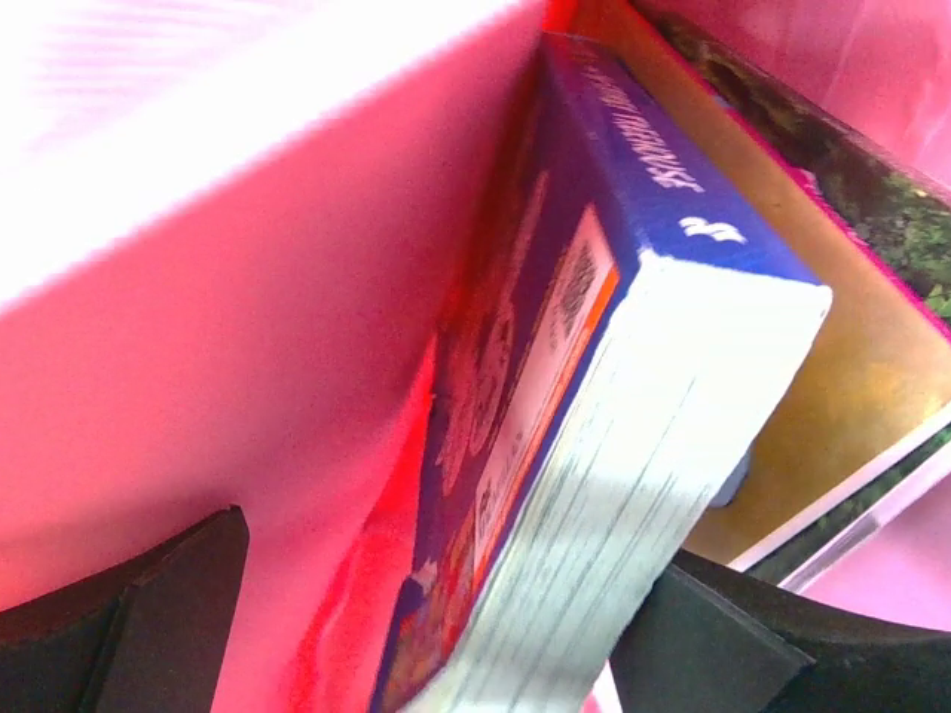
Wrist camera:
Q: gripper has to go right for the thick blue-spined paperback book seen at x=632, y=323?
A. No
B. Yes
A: B
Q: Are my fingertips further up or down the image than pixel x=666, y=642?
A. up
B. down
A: A
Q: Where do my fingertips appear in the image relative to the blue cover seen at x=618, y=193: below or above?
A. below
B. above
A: A
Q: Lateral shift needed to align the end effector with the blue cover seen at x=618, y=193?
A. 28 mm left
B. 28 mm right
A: B
